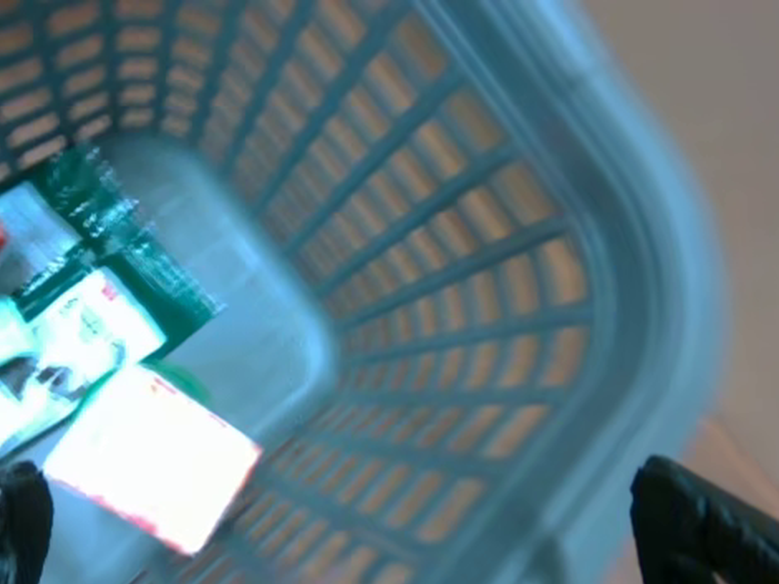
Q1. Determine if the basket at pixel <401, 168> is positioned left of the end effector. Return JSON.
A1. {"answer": false}

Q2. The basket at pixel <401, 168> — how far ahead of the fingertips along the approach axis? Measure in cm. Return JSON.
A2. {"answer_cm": 18.5}

